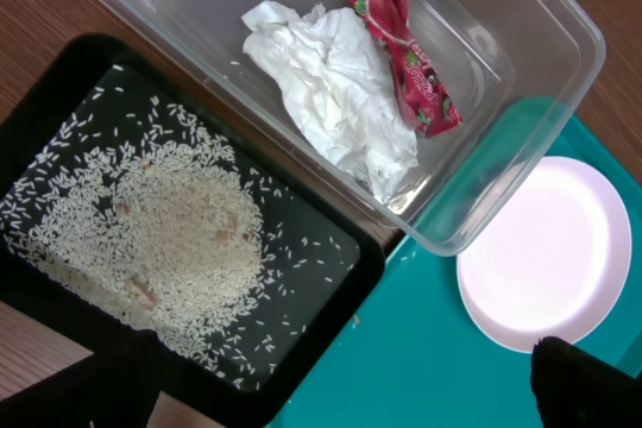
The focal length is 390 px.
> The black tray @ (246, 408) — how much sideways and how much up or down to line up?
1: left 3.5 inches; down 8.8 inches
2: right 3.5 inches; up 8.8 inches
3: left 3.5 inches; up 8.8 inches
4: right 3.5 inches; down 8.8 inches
1
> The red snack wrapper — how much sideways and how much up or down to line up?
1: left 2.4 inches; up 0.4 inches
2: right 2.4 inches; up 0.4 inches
2
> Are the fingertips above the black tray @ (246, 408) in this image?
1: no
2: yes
2
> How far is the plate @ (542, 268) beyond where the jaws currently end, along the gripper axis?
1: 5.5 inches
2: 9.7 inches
2
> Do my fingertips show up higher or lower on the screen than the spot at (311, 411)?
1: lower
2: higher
2
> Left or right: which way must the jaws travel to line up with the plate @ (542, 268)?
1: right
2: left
1
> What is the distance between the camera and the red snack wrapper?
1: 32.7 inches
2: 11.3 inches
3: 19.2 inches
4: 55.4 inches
2
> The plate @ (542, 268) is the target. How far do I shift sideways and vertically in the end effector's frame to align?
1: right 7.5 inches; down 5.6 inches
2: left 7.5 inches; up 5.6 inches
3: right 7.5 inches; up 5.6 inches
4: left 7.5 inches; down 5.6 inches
1
